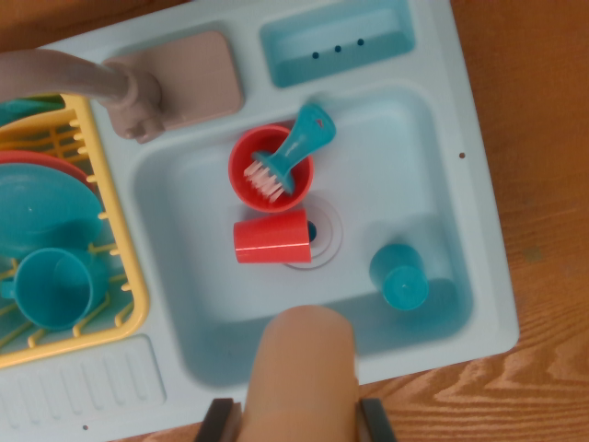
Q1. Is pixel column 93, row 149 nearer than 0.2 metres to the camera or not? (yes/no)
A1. No

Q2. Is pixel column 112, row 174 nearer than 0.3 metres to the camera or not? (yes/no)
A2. No

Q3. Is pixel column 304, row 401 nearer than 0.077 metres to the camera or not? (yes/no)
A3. No

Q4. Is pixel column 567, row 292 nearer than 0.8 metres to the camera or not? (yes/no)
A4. Yes

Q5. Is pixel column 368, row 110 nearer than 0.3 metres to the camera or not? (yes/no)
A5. No

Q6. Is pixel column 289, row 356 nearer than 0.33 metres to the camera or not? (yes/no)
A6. Yes

